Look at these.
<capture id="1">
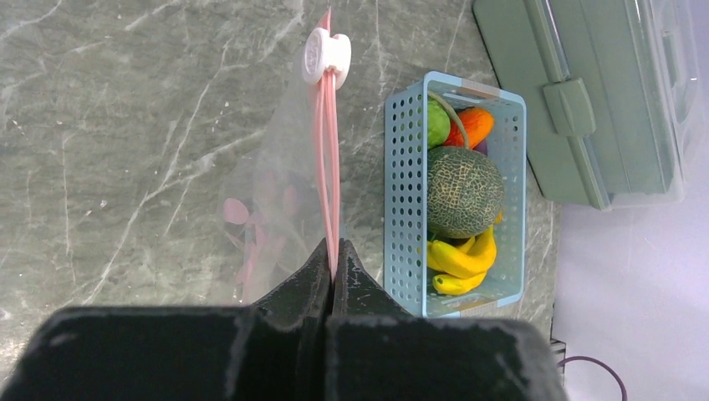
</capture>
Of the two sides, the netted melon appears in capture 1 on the right.
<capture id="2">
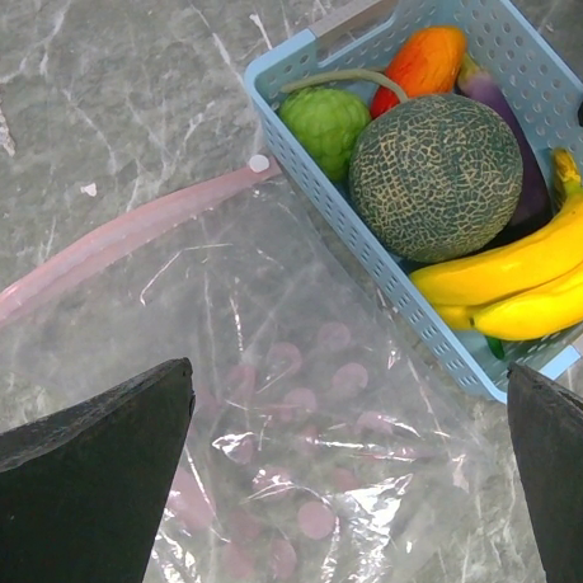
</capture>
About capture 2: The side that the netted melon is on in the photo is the right.
